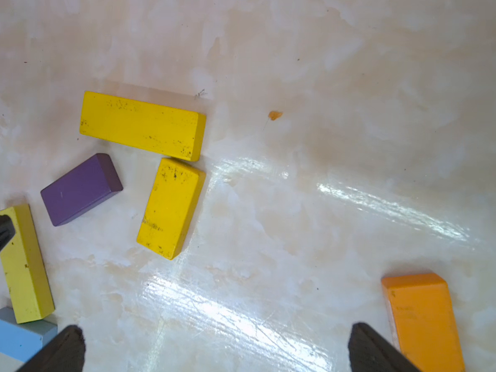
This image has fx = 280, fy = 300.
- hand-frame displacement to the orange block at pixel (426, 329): Right by 11 cm / down by 4 cm / forward by 4 cm
